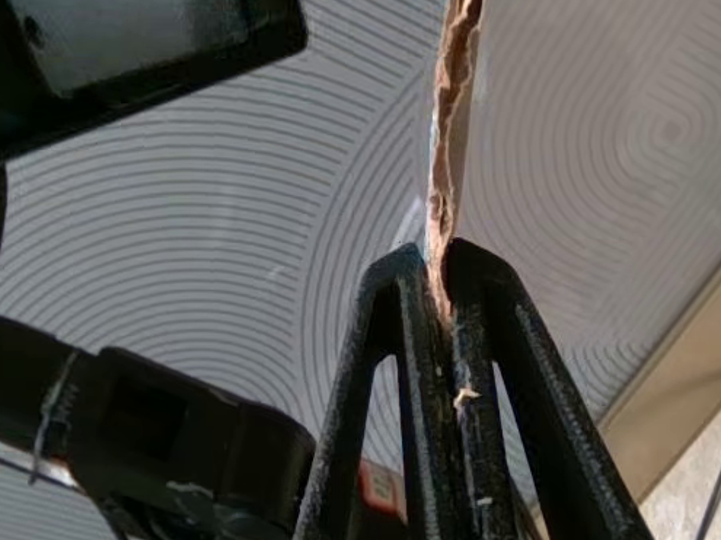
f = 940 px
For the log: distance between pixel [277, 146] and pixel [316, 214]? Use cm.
8.2
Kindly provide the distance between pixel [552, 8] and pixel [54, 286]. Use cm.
53.1
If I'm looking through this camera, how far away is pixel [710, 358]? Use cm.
108.4
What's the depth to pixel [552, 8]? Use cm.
85.0
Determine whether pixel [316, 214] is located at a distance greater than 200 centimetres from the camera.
no
